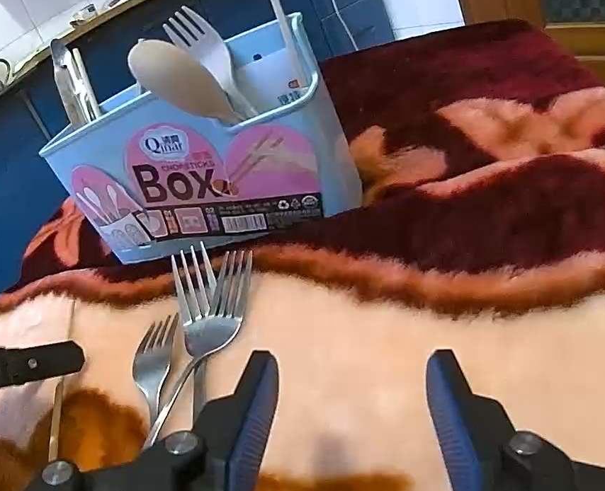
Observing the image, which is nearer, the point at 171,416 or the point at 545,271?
the point at 545,271

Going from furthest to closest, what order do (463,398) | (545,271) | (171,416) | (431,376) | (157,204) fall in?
(157,204) → (171,416) → (545,271) → (431,376) → (463,398)

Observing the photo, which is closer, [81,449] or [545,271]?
[545,271]

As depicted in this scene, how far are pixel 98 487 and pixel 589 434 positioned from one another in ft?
0.431

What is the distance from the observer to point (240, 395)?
0.325ft

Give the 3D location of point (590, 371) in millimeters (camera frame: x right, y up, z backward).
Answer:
(93, -42, -115)

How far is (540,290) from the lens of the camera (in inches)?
5.85

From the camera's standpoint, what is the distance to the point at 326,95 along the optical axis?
240mm

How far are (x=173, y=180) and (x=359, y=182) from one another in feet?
0.387

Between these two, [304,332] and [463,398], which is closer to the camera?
[463,398]

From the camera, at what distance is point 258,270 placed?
0.228 meters

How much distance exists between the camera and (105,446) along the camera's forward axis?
17.8cm

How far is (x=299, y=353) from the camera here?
0.176m

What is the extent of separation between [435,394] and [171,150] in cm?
18.7

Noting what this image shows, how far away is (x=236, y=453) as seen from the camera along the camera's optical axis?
0.261ft

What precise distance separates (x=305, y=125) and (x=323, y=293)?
0.282ft

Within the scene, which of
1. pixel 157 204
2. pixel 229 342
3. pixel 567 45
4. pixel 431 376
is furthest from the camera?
pixel 567 45

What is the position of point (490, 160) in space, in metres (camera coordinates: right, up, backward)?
(0.114, 0.053, -0.244)

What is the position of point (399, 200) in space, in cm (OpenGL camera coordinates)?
(5.1, 2.4, -22.3)

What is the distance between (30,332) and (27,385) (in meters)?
0.064

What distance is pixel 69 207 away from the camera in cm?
47.9

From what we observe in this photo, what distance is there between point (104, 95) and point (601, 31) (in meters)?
1.365

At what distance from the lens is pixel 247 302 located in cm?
21.2
